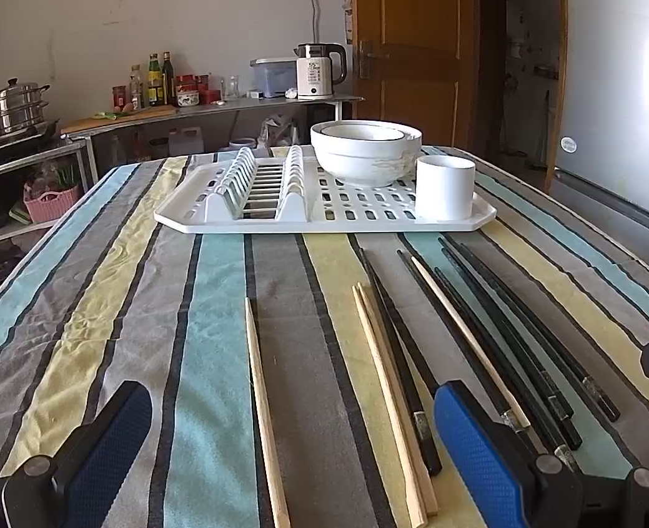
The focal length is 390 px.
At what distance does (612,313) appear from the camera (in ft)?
0.93

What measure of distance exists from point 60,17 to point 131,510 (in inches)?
76.16

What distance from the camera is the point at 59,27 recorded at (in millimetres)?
1177

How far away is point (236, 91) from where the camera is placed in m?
1.59

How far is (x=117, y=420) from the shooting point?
0.269 feet

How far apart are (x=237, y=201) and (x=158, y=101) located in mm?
1415

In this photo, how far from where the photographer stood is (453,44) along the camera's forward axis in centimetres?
171.0

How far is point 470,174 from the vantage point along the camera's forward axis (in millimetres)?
391

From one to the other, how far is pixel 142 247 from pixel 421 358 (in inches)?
11.59

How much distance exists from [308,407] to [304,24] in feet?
6.50

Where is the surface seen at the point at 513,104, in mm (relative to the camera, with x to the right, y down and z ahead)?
(1887, -1579, 3248)

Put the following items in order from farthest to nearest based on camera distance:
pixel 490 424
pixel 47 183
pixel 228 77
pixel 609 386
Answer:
pixel 228 77, pixel 47 183, pixel 609 386, pixel 490 424

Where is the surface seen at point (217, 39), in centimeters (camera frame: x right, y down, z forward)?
(-48.5, -107.0, 154.6)

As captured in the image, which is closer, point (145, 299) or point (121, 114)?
point (145, 299)

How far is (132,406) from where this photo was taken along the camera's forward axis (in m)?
0.09

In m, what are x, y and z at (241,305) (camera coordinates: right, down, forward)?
(-0.063, 0.032, 0.286)

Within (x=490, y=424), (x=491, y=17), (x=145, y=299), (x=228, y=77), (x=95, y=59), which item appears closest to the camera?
(x=490, y=424)

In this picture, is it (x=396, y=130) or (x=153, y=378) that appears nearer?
(x=153, y=378)

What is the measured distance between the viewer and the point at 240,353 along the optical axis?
24.0 cm

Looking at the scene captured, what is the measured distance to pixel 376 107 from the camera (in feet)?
5.56

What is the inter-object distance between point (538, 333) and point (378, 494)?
0.18 m

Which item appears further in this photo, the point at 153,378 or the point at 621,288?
the point at 621,288

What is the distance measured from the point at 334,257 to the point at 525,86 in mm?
3974
